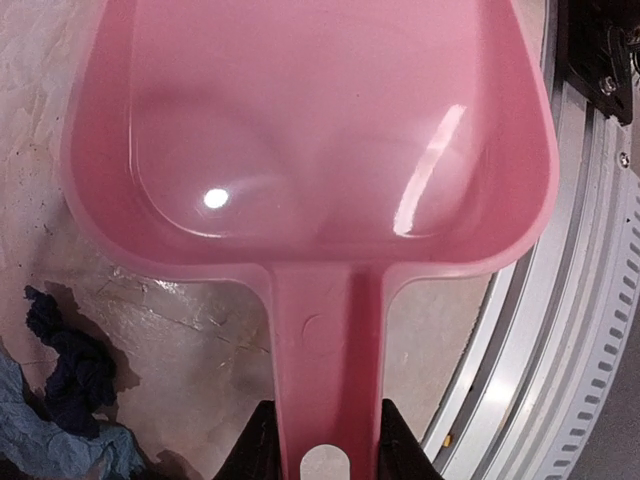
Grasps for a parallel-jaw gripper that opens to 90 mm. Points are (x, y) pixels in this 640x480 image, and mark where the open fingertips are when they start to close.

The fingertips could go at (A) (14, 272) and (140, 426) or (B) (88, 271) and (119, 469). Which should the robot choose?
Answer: A

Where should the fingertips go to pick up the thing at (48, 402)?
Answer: [[37, 393], [103, 312]]

